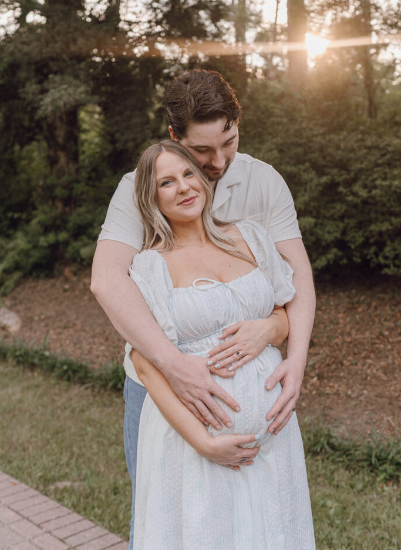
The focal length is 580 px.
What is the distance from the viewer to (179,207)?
231 centimetres

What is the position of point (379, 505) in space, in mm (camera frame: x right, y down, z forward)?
(1210, 1557, 3914)

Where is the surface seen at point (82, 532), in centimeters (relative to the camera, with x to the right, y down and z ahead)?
(-77, 168, 380)

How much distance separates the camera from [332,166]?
7122mm

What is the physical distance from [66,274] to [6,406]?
4.84 m

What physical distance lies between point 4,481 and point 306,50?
23.8 ft

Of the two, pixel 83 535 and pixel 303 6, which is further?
pixel 303 6

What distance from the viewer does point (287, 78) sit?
10.8 meters

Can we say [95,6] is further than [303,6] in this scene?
Yes

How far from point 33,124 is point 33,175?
1.37m

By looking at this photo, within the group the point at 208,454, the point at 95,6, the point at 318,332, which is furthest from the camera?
the point at 95,6

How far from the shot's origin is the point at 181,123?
8.21ft

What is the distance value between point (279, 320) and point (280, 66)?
20.2 m

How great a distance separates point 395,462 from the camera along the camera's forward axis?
431 cm

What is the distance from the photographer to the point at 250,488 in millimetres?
2121

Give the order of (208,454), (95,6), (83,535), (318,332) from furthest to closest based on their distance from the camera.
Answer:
(95,6)
(318,332)
(83,535)
(208,454)

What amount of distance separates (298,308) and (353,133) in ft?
17.2

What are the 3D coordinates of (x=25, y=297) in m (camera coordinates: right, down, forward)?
(-3.11, 0.39, 10.35)

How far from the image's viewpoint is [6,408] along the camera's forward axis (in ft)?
19.9

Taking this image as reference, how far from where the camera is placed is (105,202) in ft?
35.5

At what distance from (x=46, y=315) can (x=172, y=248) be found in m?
7.47

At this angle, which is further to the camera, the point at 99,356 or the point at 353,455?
the point at 99,356

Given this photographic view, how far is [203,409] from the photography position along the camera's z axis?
80.7 inches
